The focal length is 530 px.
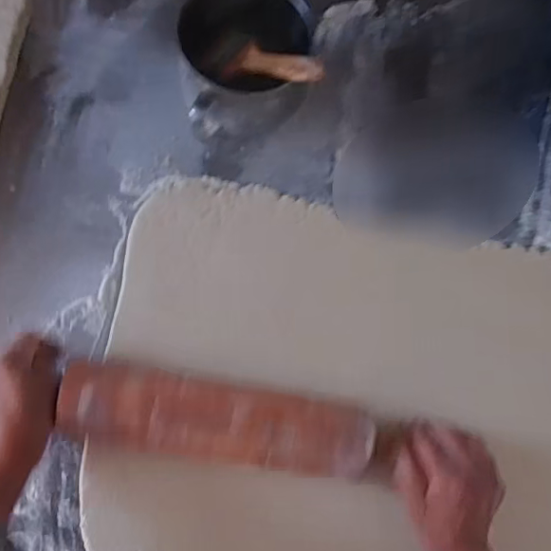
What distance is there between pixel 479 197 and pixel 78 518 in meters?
0.594

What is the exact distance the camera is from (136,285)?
22.33 inches

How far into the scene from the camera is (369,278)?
61.9 cm

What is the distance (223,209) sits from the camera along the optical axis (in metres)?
0.604

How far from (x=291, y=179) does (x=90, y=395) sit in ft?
1.101

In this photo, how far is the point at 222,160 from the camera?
0.635 meters

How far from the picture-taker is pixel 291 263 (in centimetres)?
60.6

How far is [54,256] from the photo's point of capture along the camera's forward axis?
0.574m

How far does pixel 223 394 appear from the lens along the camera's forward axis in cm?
46.5

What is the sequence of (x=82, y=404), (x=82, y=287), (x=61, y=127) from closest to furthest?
(x=82, y=404) → (x=82, y=287) → (x=61, y=127)

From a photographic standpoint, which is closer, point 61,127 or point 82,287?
point 82,287

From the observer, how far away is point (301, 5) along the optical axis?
598 mm

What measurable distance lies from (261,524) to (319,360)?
7.45 inches

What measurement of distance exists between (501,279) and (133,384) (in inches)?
16.08

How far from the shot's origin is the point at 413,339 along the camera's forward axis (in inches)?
24.09

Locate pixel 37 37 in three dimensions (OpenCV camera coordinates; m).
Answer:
(-0.289, -0.283, 0.660)

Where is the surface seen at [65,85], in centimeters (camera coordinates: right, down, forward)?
(-25.0, -22.1, 64.4)

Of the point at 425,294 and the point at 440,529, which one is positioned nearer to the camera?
the point at 440,529

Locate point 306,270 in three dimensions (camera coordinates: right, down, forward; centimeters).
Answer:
(3.4, -0.2, 60.9)

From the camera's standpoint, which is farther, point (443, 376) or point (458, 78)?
point (458, 78)

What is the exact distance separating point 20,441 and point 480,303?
0.486 meters

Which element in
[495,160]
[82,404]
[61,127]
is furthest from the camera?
[495,160]

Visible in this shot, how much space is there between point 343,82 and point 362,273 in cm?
23.9
